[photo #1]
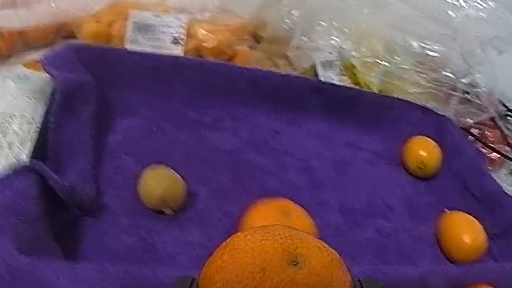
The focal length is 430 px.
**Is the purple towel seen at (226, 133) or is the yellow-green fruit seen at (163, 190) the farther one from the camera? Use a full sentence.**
Looking at the purple towel seen at (226, 133) and the yellow-green fruit seen at (163, 190), the one further back is the purple towel.

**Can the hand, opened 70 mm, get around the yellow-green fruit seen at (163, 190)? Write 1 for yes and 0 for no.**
1

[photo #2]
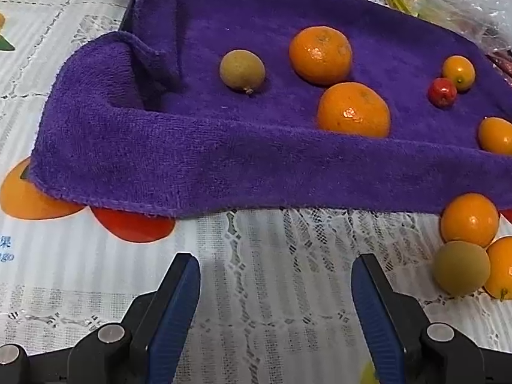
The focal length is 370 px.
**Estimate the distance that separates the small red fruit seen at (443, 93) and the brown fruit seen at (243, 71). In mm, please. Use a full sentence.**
From the small red fruit seen at (443, 93) to the brown fruit seen at (243, 71) it is 164 mm.

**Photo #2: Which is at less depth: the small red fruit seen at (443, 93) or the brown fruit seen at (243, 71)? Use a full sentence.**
Comparing how far the small red fruit seen at (443, 93) and the brown fruit seen at (243, 71) are from the camera, the nearer is the brown fruit.

